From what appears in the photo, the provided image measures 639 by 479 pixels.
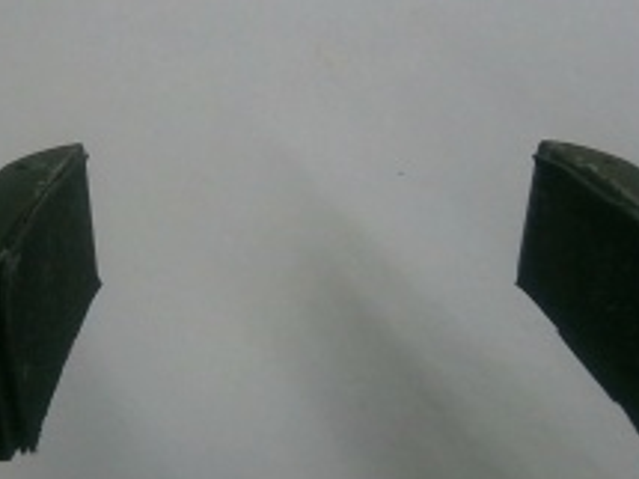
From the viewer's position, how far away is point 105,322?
6.60 inches

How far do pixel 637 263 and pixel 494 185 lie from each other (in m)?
0.10

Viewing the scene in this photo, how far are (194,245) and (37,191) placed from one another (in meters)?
0.09

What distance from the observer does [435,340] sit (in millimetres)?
158

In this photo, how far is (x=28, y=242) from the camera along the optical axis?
0.07 m

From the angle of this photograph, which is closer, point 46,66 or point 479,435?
point 479,435

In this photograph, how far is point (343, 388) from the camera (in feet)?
0.51

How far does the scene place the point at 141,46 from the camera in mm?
212

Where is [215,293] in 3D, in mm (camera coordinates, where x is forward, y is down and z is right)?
(169, 14, -28)

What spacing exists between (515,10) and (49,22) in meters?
0.16

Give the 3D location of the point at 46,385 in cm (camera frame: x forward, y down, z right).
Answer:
(8.2, 1.9, -3.5)

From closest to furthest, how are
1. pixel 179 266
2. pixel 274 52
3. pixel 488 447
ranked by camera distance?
pixel 488 447 < pixel 179 266 < pixel 274 52

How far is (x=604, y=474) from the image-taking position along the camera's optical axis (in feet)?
0.46

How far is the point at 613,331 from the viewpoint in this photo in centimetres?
8.7

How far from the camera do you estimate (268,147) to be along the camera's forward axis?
188 mm

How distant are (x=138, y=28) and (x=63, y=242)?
0.492ft

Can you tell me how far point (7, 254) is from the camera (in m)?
0.07

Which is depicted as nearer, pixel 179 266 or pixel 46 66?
pixel 179 266

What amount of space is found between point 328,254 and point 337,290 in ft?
0.03

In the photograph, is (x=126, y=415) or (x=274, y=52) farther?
(x=274, y=52)

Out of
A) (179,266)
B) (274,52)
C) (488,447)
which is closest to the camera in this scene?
(488,447)

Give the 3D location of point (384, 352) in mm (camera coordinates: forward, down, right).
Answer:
(158, 27, 15)

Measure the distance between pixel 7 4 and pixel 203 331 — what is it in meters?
0.15
